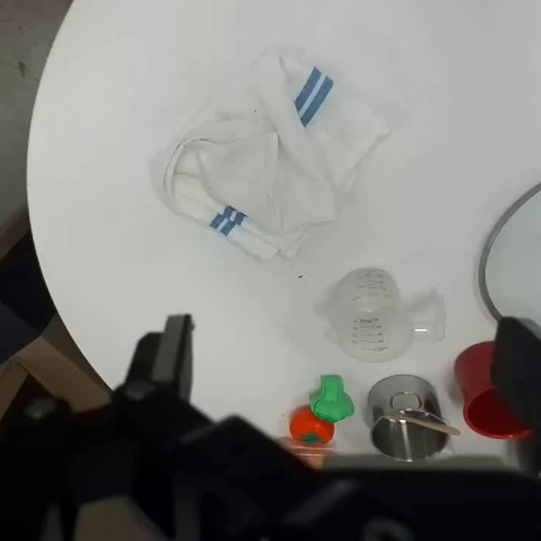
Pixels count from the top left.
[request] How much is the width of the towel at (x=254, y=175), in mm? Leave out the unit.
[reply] 212
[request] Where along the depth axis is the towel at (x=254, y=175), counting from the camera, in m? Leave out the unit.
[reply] 0.585
